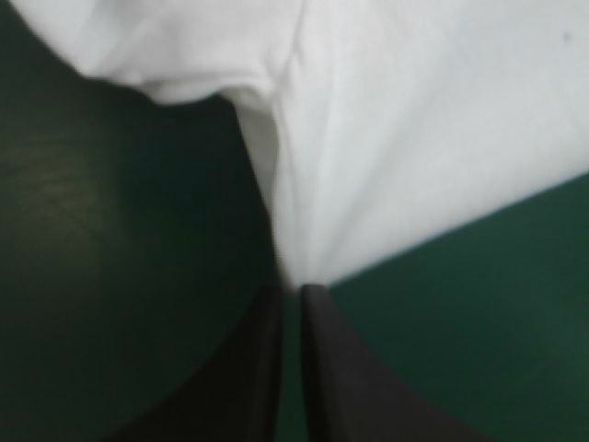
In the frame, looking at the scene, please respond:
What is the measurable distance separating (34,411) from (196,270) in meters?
0.071

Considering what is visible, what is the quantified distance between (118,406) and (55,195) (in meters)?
0.073

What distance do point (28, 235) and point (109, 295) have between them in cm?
2.9

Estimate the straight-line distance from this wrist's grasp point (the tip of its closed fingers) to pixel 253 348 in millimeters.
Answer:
36

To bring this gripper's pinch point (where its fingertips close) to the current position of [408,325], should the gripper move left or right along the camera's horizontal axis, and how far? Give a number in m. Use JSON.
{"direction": "right", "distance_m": 0.039}

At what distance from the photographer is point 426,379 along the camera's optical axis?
164 mm

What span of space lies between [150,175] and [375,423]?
0.315 feet

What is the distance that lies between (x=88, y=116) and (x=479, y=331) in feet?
0.477

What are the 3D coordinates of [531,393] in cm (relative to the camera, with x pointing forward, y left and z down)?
(17.1, -9.0, 7.3)

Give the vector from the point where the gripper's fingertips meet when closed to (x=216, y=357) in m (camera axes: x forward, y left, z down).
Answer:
(-0.038, 0.015, -0.003)

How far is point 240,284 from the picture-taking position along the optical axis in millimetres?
145

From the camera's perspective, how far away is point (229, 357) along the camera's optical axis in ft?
0.268

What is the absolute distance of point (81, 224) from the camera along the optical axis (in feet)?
0.442

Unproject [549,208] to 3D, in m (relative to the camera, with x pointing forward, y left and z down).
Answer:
(0.153, -0.086, 0.003)

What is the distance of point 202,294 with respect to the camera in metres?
0.144

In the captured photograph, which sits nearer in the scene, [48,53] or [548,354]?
[48,53]

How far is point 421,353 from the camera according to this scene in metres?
0.161

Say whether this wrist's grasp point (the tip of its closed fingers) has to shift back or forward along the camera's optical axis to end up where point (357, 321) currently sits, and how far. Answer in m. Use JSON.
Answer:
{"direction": "forward", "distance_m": 0.035}

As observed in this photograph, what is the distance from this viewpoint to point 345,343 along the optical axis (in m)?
0.087

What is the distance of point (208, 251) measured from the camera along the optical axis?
141 mm

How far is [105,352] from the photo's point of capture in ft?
0.479

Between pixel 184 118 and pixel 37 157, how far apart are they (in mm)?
42

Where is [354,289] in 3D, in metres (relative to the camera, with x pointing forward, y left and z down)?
(0.152, -0.021, 0.030)
